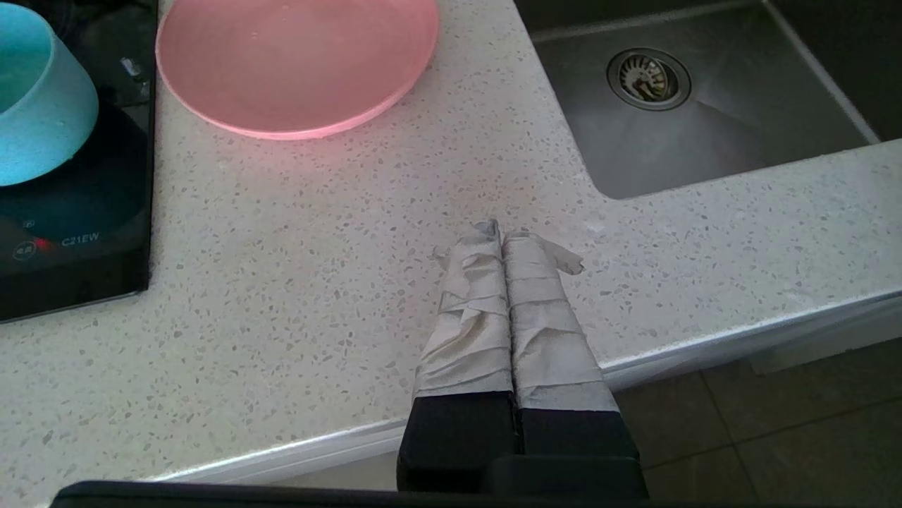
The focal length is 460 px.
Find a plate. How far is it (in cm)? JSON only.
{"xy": [297, 63], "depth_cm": 34.5}
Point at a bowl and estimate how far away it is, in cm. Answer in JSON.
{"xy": [38, 106], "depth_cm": 27.1}
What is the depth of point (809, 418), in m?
1.046
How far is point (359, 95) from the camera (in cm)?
32.5
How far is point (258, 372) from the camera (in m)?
0.255
